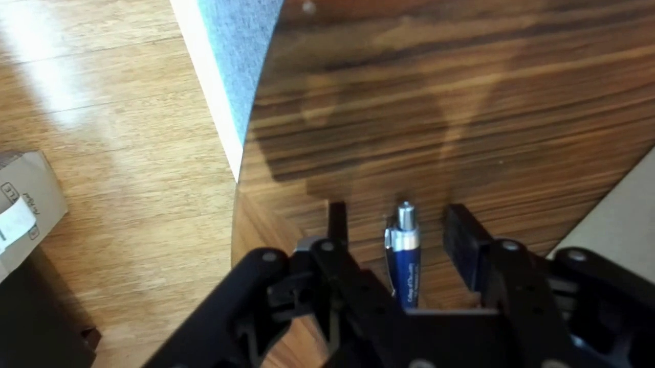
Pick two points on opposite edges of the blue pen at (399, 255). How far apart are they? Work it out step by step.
True size ≈ 1.5 cm
Edges: (386, 257), (420, 254)
Size in the image = √((420 - 386)² + (257 - 254)²) = 34 px
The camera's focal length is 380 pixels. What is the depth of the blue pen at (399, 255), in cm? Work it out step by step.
Depth = focal length × true size / size in the image = 380 × 1.5 / 34 = 16.8 cm
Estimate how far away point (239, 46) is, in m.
0.58
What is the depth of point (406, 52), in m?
0.13
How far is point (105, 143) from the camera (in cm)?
107.4
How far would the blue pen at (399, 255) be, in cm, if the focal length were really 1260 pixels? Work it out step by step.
Depth = focal length × true size / size in the image = 1260 × 1.5 / 34 = 55.6 cm
